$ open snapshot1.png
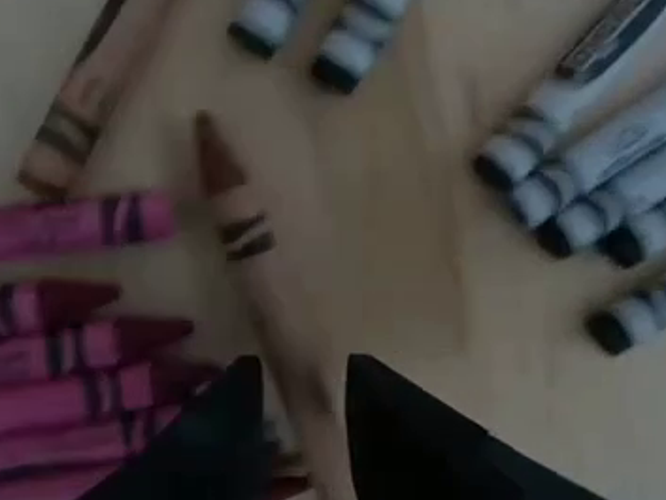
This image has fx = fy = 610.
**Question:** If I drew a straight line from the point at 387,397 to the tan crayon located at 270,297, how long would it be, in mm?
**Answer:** 33 millimetres.

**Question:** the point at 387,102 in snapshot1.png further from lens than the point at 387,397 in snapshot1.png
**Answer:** Yes.

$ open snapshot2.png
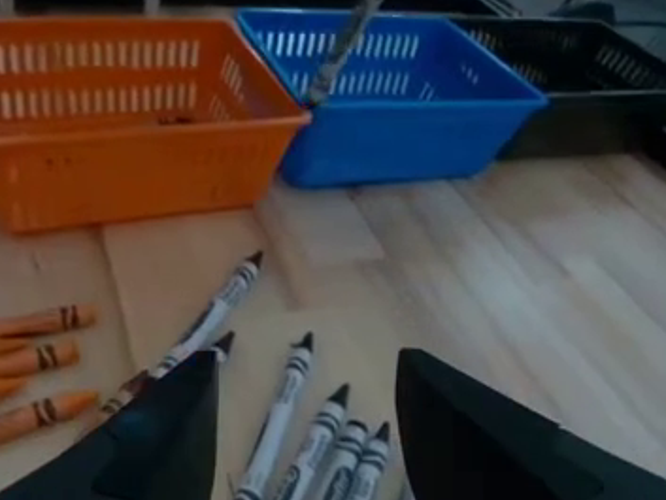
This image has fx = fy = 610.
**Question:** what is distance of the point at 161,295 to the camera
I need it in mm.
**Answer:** 256 millimetres.

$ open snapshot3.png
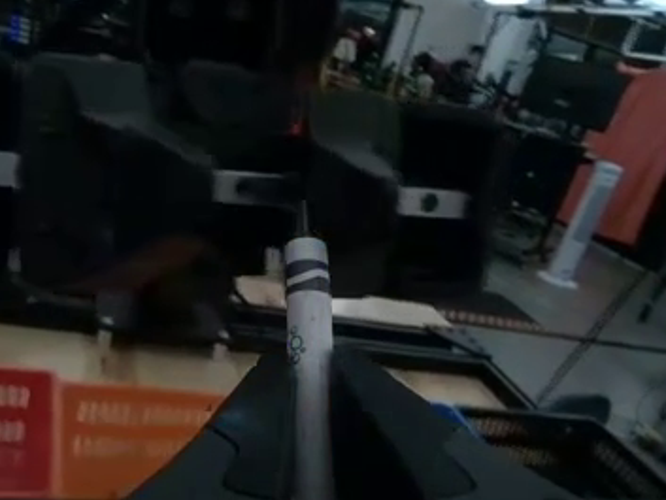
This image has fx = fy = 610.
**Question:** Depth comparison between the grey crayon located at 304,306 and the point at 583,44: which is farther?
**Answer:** The point at 583,44.

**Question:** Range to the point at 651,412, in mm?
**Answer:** 2907 millimetres.

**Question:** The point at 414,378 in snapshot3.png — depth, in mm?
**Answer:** 653 millimetres.

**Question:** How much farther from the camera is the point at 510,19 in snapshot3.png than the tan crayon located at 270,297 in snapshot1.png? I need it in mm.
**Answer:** 5081 millimetres.

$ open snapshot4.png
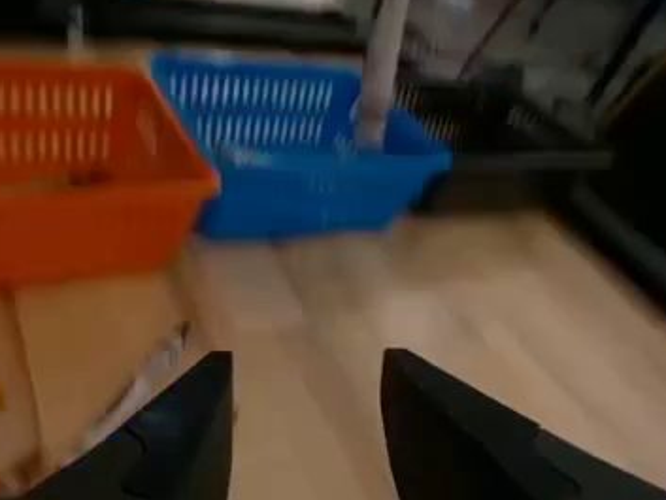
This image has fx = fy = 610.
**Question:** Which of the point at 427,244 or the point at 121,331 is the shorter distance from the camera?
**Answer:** The point at 121,331.

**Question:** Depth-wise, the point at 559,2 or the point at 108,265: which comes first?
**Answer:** The point at 108,265.

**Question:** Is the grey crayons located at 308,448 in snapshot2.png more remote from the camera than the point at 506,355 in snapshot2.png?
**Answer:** No.

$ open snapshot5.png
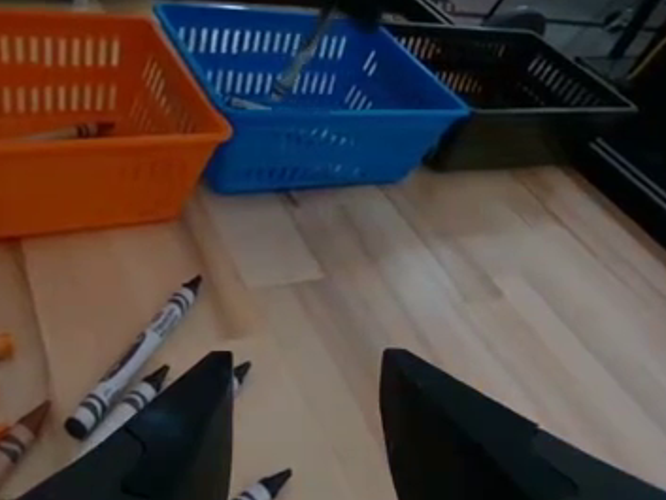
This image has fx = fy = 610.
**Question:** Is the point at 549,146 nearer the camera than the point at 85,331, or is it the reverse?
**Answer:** The point at 85,331.

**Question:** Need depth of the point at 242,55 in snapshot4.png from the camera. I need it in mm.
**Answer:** 521 millimetres.

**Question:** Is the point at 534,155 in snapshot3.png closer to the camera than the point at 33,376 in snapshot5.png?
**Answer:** No.

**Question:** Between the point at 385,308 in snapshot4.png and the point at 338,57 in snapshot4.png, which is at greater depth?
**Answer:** The point at 338,57 in snapshot4.png.

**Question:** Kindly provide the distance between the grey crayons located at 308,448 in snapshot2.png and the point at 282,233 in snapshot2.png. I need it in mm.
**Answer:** 122 millimetres.

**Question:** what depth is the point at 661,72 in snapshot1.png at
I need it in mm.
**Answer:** 121 millimetres.

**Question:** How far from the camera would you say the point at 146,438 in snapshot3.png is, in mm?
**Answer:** 393 millimetres.

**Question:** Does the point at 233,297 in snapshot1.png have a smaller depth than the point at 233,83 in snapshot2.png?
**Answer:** Yes.

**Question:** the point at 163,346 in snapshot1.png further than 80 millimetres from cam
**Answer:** Yes.

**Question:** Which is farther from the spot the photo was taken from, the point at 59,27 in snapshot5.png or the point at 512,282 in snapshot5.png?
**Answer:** The point at 512,282 in snapshot5.png.

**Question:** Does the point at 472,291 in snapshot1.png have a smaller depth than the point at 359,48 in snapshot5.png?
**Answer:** Yes.

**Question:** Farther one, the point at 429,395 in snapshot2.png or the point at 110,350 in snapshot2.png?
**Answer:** The point at 110,350 in snapshot2.png.

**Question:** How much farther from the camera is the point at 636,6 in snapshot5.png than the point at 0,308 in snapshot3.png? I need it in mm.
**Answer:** 2589 millimetres.

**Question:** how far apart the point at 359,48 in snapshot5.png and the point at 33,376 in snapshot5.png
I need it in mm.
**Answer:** 300 millimetres.

